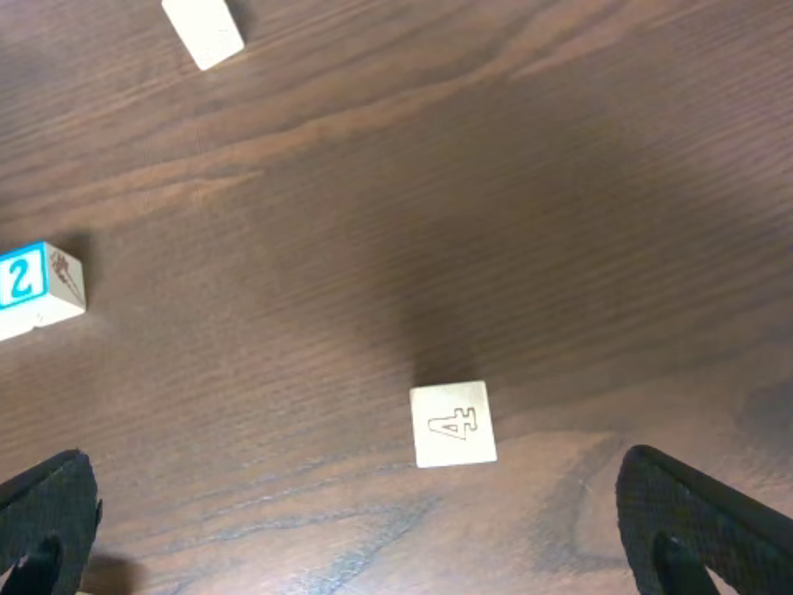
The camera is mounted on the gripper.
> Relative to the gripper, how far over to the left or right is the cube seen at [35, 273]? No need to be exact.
15 cm to the left
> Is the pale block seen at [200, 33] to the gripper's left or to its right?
Left
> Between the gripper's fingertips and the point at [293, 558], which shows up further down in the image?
The point at [293, 558]
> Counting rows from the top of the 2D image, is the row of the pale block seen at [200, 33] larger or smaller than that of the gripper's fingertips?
Smaller
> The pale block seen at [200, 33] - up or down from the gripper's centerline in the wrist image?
Up
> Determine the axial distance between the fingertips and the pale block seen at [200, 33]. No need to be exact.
About 26 cm
